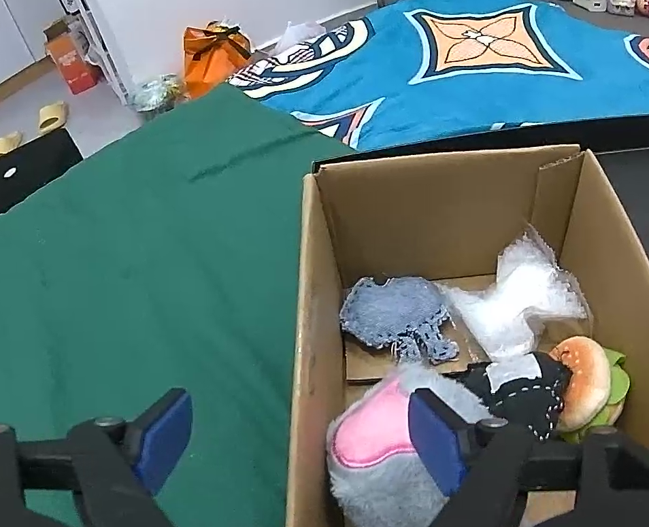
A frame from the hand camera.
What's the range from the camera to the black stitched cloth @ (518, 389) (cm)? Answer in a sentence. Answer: The distance from the camera to the black stitched cloth @ (518, 389) is 19.2 centimeters.
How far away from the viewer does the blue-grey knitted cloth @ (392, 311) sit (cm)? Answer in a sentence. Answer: The blue-grey knitted cloth @ (392, 311) sits 25.7 centimeters from the camera.
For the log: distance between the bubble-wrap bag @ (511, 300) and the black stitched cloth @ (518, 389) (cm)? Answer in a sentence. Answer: As the crow flies, the bubble-wrap bag @ (511, 300) to the black stitched cloth @ (518, 389) is 5.3 centimeters.
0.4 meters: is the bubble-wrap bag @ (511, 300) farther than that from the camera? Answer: no
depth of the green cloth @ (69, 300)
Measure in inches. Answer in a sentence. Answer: The green cloth @ (69, 300) has a depth from the camera of 14.5 inches.
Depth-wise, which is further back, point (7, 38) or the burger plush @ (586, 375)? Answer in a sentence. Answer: Between point (7, 38) and the burger plush @ (586, 375), the object deeper in the scene is point (7, 38).
